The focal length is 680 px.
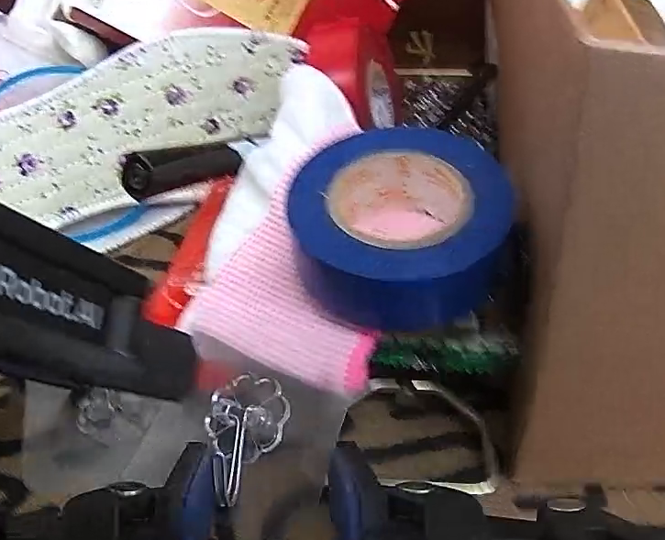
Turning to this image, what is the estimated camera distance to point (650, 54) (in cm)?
9.7

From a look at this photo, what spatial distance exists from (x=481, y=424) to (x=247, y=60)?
0.19 metres

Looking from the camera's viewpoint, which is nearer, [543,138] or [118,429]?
[543,138]

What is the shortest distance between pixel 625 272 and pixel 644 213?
0.046 ft

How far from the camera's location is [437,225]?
15.9 cm

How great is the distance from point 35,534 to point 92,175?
0.667 ft

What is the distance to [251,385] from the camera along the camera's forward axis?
0.17m

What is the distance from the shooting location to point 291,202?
6.59 inches

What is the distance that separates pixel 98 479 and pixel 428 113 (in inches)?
6.97

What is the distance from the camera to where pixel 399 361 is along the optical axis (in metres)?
0.18

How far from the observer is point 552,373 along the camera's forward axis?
144mm

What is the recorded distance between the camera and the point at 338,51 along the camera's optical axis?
23.6 centimetres

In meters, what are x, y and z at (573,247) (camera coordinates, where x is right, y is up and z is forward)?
(0.045, 0.004, 0.124)

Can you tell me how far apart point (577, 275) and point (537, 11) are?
2.55 inches

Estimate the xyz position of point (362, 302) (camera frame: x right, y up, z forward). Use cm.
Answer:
(0.7, -0.7, 15.7)

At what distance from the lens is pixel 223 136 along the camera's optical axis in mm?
286

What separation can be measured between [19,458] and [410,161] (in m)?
0.13

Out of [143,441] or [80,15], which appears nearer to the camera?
[143,441]

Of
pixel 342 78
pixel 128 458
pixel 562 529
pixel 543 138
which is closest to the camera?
pixel 562 529

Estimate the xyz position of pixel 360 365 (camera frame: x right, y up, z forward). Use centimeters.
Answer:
(0.7, -2.3, 16.2)

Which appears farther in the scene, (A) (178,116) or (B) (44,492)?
(A) (178,116)

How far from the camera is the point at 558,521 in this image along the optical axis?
0.284 ft

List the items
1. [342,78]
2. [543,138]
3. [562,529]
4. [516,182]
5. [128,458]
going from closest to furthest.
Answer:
[562,529] < [543,138] < [128,458] < [516,182] < [342,78]
